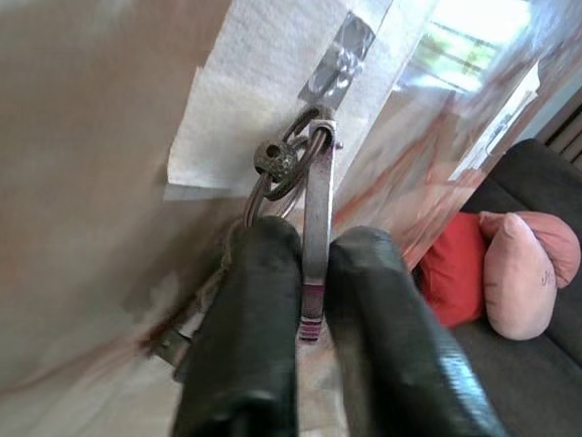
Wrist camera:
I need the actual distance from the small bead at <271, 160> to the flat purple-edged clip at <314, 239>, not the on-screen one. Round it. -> Roughly 1 inch.
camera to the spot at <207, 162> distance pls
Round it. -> Estimated at 4 inches.
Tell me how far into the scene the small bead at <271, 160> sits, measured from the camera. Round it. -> Approximately 4 inches.
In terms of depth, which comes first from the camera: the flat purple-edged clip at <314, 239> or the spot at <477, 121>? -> The flat purple-edged clip at <314, 239>, it seems.
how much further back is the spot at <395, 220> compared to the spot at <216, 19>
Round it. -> I'd say 9 inches.
